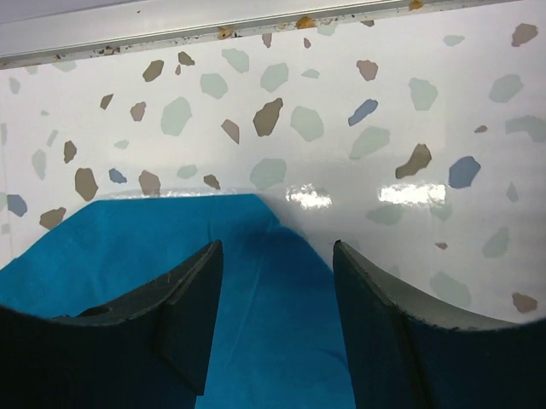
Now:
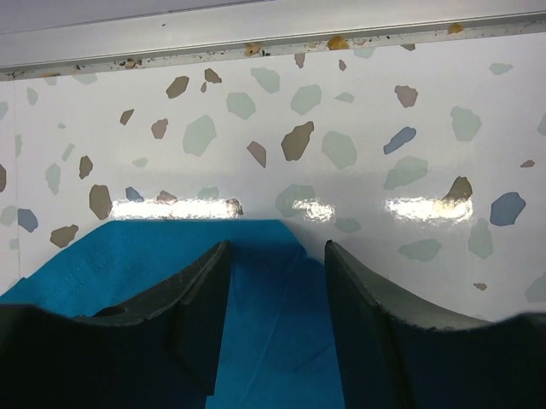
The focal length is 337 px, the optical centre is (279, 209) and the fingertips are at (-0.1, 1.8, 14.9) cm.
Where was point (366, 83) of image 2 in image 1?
[330, 60]
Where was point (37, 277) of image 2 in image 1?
[28, 255]
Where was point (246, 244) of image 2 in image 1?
[224, 217]
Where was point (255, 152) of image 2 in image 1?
[229, 130]
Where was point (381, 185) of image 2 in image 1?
[347, 155]
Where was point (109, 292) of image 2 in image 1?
[97, 266]
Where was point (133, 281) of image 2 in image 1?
[119, 254]
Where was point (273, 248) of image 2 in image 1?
[249, 219]
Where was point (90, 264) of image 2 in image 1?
[77, 241]
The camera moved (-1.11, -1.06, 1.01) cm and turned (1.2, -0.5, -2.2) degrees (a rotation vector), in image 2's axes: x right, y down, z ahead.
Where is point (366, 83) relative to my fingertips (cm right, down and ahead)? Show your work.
In image 1: (330, 60)
Lens distortion: small
Corrected for the turn = (330, 60) rotated by (-1.2, 0.5, 2.2) degrees = (338, 70)
Disparity in x = 338 − 366 = -28 px
Pixels from centre = 338 − 279 = 59 px
Depth = (focal length × move right − pixels from centre × move ahead) ÷ disparity = (337 × (-1.11) − 59 × 1.01) ÷ (-28) = (-374.07 − 59.59) ÷ (-28) = -433.66 ÷ (-28) = 15.5 cm
Right of the camera = (x − centre x) × depth ÷ focal length = (366 − 279) × 15.5 ÷ 337 = 4.0 cm
Down from the camera = (y − centre y) × depth ÷ focal length = (83 − 209) × 15.5 ÷ 337 = -5.8 cm
From the fingertips = (right, down, depth) − fingertips = (4.0, -5.8, 15.5) − (-0.1, 1.8, 14.9) = (4.1, -7.6, 0.6) cm
Between the fingers? no
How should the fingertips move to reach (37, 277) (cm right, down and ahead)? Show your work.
In image 1: (28, 255)
Lens distortion: small
Corrected for the turn = (28, 255) rotated by (-1.2, 0.5, 2.2) degrees = (30, 252)
Disparity in y = 252 − 277 = -25 px
Pixels from centre = 252 − 209 = 43 px
Depth = (focal length × move down − pixels from centre × move ahead) ÷ disparity = (337 × (-1.06) − 43 × 1.01) ÷ (-25) = (-357.22 − 43.43) ÷ (-25) = -400.65 ÷ (-25) = 16.0 cm
Right of the camera ≈ -11.7 cm
Down from the camera ≈ 3.3 cm
From the fingertips = (right, down, depth) − fingertips = (-11.7, 3.3, 16.0) − (-0.1, 1.8, 14.9) = (-11.6, 1.5, 1.1) cm
Between the fingers? no
